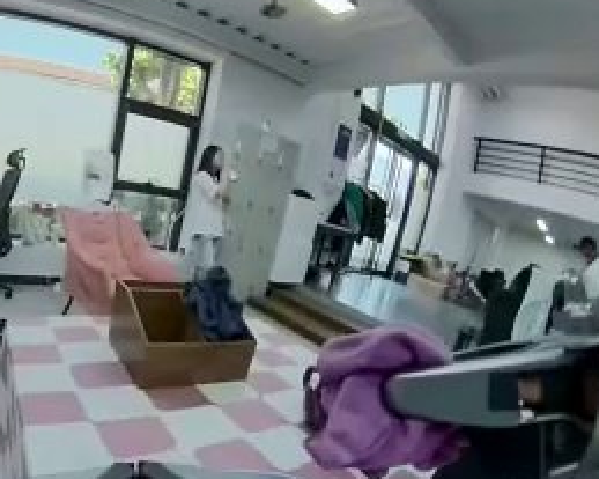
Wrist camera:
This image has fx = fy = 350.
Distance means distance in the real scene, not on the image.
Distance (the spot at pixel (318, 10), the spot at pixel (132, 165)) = 2.28m
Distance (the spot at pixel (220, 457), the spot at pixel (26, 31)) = 3.66m
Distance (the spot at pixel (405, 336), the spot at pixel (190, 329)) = 0.37m
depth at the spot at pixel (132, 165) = 3.28m
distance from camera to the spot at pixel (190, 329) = 0.50m
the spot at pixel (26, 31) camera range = 2.30m
